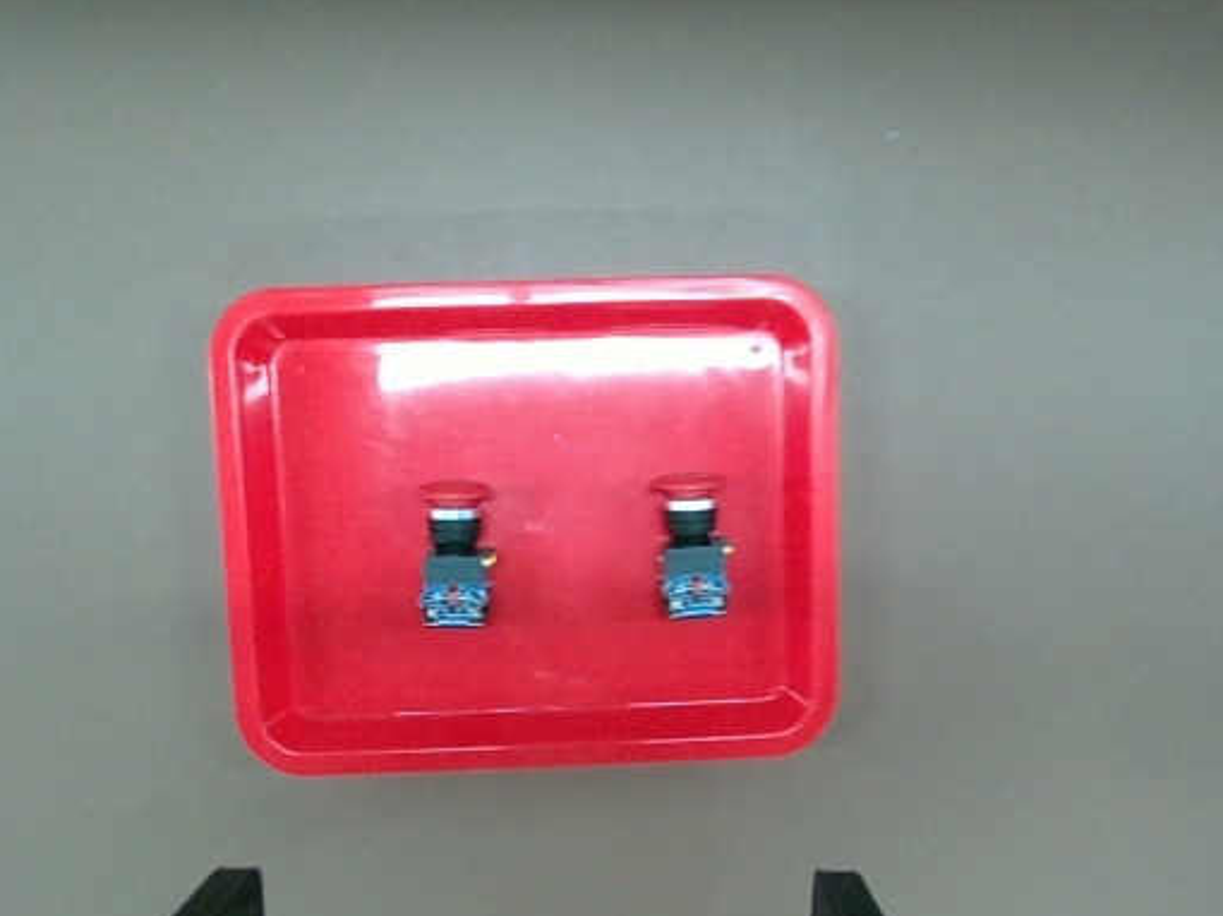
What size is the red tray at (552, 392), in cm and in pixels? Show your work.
Physical span: about 32.9 cm
Edges: (225, 534), (836, 511)
Span in the image = sqrt((836 - 225)^2 + (534 - 511)^2) = 611 px
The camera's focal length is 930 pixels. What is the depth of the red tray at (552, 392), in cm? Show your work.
Distance from the camera = focal length * physical span / span in the image = 930 * 32.9 / 611 = 50.1 cm
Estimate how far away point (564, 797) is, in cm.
54.8
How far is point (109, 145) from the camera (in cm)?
49.7
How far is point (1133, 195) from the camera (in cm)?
52.3
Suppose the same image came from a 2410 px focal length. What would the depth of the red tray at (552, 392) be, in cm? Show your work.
Distance from the camera = focal length * physical span / span in the image = 2410 * 32.9 / 611 = 129.8 cm
